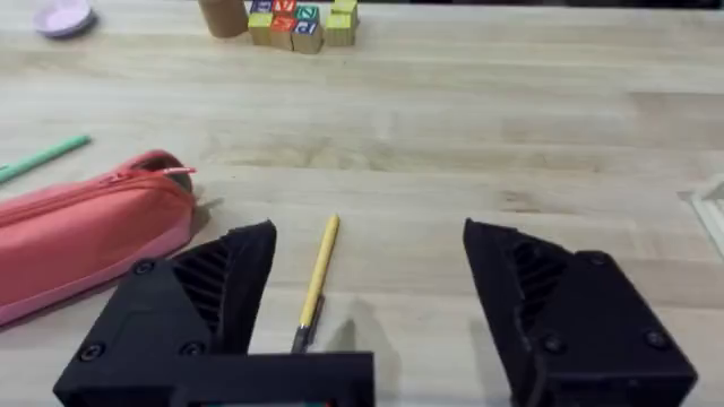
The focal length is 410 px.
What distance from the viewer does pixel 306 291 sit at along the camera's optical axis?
0.371 m

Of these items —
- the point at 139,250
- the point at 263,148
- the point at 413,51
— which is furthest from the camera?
the point at 413,51

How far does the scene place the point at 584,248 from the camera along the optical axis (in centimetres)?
39.3

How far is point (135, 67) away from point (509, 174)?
48.7cm

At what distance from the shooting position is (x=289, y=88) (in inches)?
20.29

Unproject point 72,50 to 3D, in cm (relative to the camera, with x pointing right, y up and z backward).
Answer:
(-39.8, 20.0, -55.9)

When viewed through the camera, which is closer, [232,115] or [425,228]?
[425,228]

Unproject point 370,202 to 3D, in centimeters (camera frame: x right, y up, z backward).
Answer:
(0.4, -0.6, -42.0)

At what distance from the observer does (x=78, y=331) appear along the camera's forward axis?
0.354 metres

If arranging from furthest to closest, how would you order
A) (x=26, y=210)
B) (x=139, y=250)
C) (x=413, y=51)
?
(x=413, y=51), (x=139, y=250), (x=26, y=210)

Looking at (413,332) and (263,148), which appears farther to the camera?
(263,148)

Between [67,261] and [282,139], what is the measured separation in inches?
9.09

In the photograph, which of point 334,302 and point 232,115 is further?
point 232,115

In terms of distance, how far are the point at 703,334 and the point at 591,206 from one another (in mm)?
139

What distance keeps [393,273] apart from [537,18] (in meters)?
0.450

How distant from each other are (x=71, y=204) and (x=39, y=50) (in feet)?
1.220

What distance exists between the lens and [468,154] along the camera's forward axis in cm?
45.4

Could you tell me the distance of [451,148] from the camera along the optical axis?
1.507 ft

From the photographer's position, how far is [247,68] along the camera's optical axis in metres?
0.537

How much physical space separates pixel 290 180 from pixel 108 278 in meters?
0.188

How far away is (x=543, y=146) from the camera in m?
0.461

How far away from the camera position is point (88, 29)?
0.586m

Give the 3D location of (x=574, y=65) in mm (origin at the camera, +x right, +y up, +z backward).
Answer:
(269, 173, -537)
